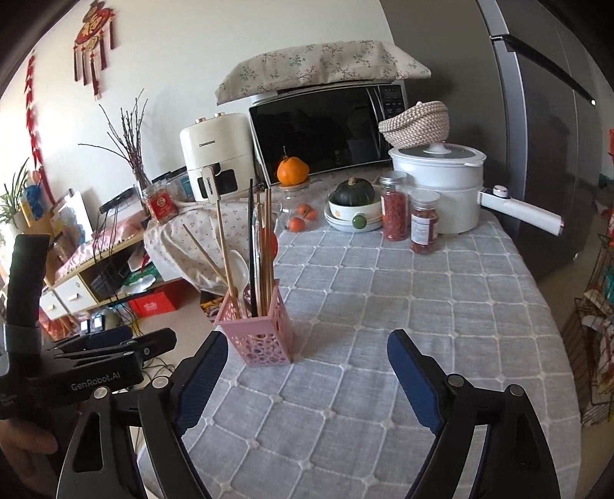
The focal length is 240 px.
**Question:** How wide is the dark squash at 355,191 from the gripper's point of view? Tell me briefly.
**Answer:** The real width of the dark squash at 355,191 is roughly 9.7 cm.

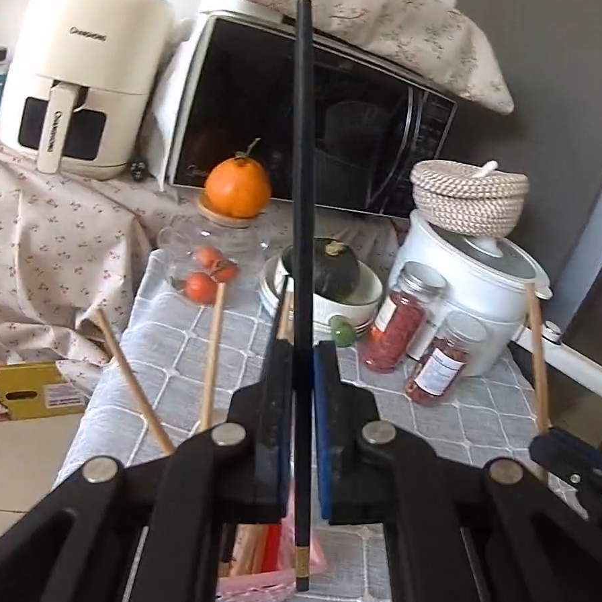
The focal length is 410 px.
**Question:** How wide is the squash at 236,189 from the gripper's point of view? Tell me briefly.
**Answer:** The real width of the squash at 236,189 is roughly 7.9 cm.

